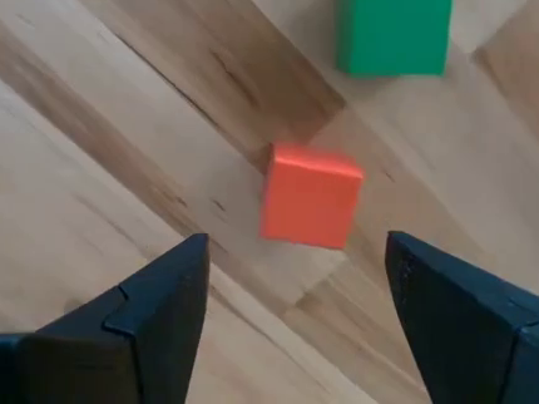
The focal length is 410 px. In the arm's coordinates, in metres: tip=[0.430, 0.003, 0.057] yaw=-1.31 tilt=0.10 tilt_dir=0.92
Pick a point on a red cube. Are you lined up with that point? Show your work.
Red cube: at (311, 197)
Spot straight below the gripper: (299, 207)
Offset right in the picture ≈ 0.004 m
Offset up in the picture ≈ 0.004 m
Picture right, in the arm's axes = (cos(yaw), sin(yaw)) = (cos(-1.31), sin(-1.31)) = (0.258, -0.966)
Picture up, in the arm's axes = (-sin(yaw), cos(yaw)) = (0.966, 0.258)
Move = offset right × picture right + offset up × picture up = 0.004 × (0.258, -0.966) + 0.004 × (0.966, 0.258) = (0.005, -0.003) m
Target = tip + move = (0.430, 0.003) + (0.005, -0.003) = (0.435, 0.000) m
Length of the move = √(0.005² + (-0.003)²) = 0.006 m
Lined up (within 0.02 m)? 0.006 < 0.02, so yes
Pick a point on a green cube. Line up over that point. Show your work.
Green cube: at (395, 24)
Spot straight below the gripper: (299, 207)
Offset right in the picture ≈ 0.027 m
Offset up in the picture ≈ 0.060 m
Picture right, in the arm's axes = (cos(yaw), sin(yaw)) = (cos(-1.31), sin(-1.31)) = (0.258, -0.966)
Picture up, in the arm's axes = (-sin(yaw), cos(yaw)) = (0.966, 0.258)
Move = offset right × picture right + offset up × picture up = 0.027 × (0.258, -0.966) + 0.060 × (0.966, 0.258) = (0.065, -0.011) m
Target = tip + move = (0.430, 0.003) + (0.065, -0.011) = (0.495, -0.008) m
Length of the move = √(0.065² + (-0.011)²) = 0.066 m
Lined up to begin with (within 0.02 m)? 0.066 ≥ 0.02, so no
